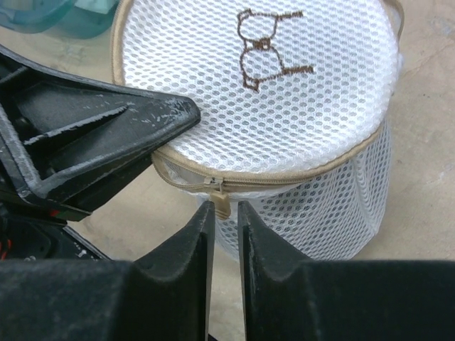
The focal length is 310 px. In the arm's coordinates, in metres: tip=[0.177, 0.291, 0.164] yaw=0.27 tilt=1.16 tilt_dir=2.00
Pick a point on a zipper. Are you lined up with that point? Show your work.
Zipper: pixel (277, 181)
Where the gripper would land, going straight down: (231, 209)
Gap right in the image ≈ 0.024 m
Gap up in the image ≈ 0.013 m
Image right, in the arm's axes = (cos(yaw), sin(yaw)) = (cos(0.27), sin(0.27)) = (0.964, 0.267)
Image up, in the arm's axes = (-sin(yaw), cos(yaw)) = (-0.267, 0.964)
Move = gap right · image right + gap up · image up = 0.024 · (0.964, 0.267) + 0.013 · (-0.267, 0.964) = (0.020, 0.019) m
Target = tip + move = (0.177, 0.291) + (0.020, 0.019) = (0.197, 0.310) m
Distance to move = √(0.020² + 0.019²) = 0.028 m
Lined up (within 0.02 m)? 0.028 ≥ 0.02, so no
